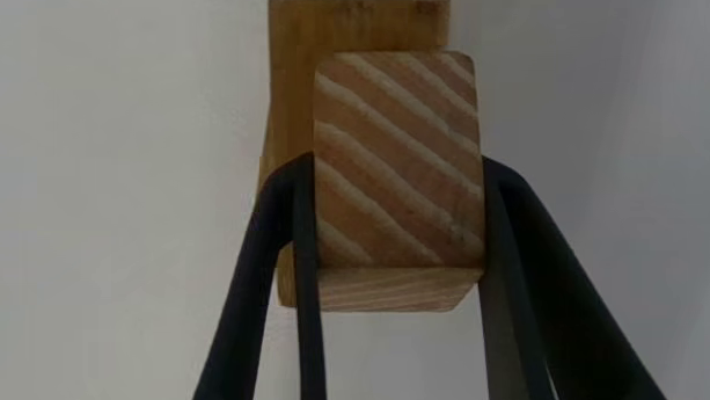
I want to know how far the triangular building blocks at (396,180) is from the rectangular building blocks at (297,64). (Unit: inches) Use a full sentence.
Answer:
Taking depth into account, the triangular building blocks at (396,180) and the rectangular building blocks at (297,64) are 1.1 in apart.
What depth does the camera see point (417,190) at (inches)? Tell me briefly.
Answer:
The camera sees point (417,190) at a depth of 4.3 in.
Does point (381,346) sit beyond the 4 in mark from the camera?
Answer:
yes
